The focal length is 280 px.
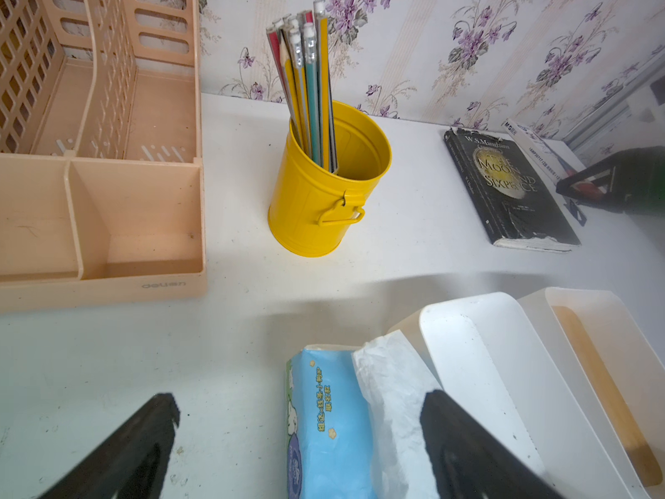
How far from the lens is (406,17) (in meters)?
0.416

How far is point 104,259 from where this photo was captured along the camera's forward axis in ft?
0.704

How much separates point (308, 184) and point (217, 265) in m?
0.118

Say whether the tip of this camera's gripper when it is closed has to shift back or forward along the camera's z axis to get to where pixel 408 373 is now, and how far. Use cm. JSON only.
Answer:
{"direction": "forward", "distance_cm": 10.7}

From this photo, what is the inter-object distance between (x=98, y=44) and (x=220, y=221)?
0.567 feet

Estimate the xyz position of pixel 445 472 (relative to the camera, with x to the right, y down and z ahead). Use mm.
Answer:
(32, 61, 87)

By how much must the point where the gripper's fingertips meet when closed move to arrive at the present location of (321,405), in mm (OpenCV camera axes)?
(3, 47, 92)

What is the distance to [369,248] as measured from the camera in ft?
1.124

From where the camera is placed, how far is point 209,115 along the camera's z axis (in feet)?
1.162

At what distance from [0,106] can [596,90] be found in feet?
3.176

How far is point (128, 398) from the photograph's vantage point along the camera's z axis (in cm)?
19.0

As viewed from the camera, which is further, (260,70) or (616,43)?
(616,43)

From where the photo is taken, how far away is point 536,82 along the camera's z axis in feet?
1.955

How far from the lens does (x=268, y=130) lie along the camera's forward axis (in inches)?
14.95

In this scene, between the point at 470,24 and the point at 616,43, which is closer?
the point at 470,24

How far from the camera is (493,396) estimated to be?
30.1 centimetres

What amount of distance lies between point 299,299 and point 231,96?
296 mm

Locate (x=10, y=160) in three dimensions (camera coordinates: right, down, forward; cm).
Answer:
(-19.9, -5.1, 15.0)

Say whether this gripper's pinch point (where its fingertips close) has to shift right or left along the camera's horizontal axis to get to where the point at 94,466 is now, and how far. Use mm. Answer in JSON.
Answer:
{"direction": "left", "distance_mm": 44}

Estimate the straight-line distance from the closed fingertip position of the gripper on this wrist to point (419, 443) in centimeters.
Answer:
11.3

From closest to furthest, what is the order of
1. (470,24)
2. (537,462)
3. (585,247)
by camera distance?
1. (537,462)
2. (470,24)
3. (585,247)

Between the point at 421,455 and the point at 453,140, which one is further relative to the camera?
the point at 453,140

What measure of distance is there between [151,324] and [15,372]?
0.289 ft

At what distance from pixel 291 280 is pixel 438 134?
1.337 feet

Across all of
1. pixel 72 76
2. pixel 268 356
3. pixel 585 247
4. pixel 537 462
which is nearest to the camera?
pixel 268 356

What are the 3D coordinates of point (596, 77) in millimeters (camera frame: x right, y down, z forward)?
(529, -326, 628)

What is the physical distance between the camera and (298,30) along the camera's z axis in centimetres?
17.0
